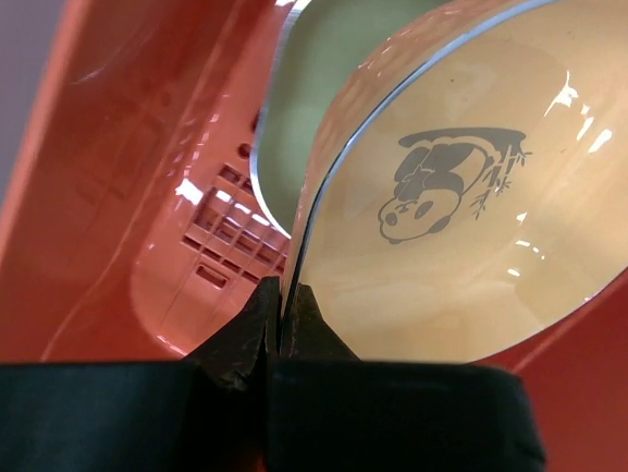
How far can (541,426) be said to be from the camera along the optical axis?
23.3cm

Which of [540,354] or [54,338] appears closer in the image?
[54,338]

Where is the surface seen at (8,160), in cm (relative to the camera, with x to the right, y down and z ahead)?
(-20.9, -5.1, 28.5)

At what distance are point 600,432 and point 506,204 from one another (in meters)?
0.125

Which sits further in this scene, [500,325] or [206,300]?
[206,300]

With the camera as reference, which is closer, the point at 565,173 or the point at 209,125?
the point at 565,173

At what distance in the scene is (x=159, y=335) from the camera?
1.076ft

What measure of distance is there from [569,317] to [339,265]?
0.167m

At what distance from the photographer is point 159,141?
0.719 ft

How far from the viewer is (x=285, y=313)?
0.109 meters

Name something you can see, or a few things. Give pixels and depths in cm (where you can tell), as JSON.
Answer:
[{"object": "glossy yellow rounded-square plate", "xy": [468, 228], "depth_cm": 18.0}, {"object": "pale green plate", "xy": [310, 103]}]

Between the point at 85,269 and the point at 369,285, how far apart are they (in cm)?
15.6

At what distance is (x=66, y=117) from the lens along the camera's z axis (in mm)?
131

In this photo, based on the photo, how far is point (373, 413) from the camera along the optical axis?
32mm

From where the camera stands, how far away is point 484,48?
5.10 inches

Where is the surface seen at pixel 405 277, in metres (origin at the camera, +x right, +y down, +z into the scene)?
(0.039, 0.018, 0.186)

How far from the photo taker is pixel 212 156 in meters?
0.272

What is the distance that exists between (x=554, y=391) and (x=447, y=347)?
0.325ft
